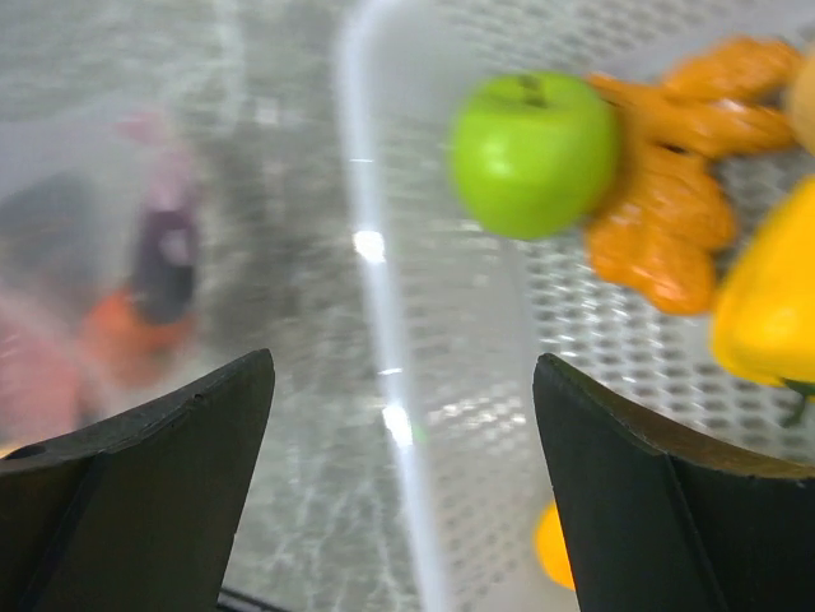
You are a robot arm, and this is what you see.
How far do the arm's fingertips sit from the pepper at pixel [762, 330]? Roughly is fine. Answer in a sentence. I'd put it at 15 centimetres.
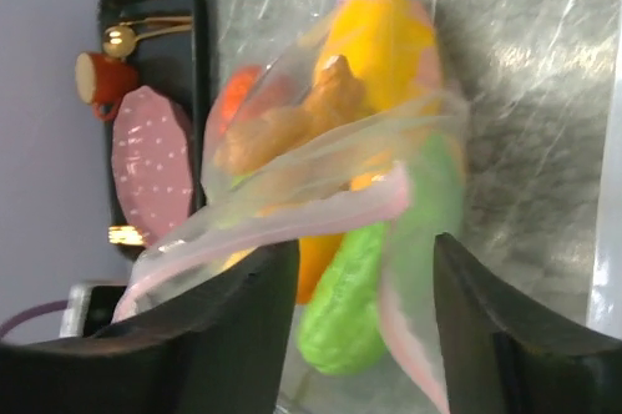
How far do the arm's fingertips sit from the cucumber at pixel [339, 341]? Roughly is fine. Answer in a sentence. I'd put it at 11 centimetres.
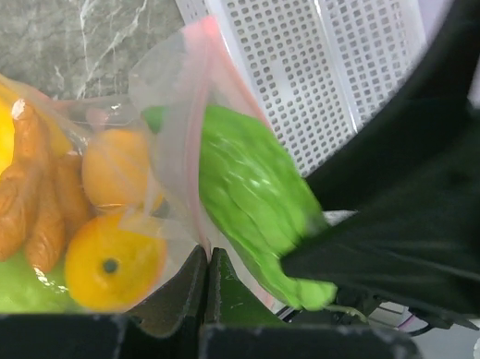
How far do the arm's fingertips sit from the round yellow-orange fruit at pixel [114, 265]? Roughly is fine. Answer in a sentence. I'd put it at 10 centimetres.
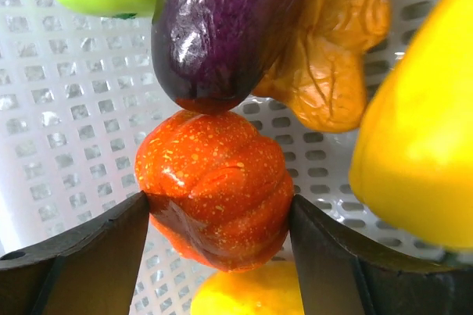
How far do the arm's fingertips sit from the eggplant? Roughly is fine. Answer in a sentence. I'd put it at 8 centimetres.
